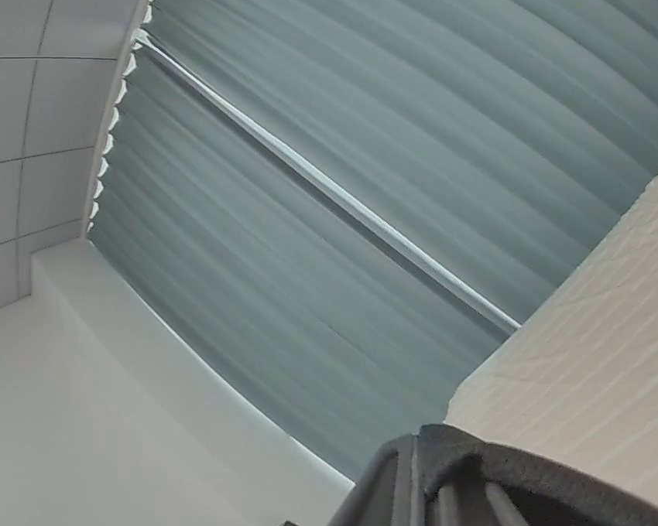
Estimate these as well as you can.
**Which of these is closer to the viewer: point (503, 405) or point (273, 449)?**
point (503, 405)

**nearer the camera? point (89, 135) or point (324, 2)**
point (324, 2)

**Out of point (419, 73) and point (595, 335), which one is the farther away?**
point (419, 73)

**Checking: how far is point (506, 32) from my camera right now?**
approx. 1.25 metres

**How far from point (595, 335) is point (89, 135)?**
approx. 2.87 metres

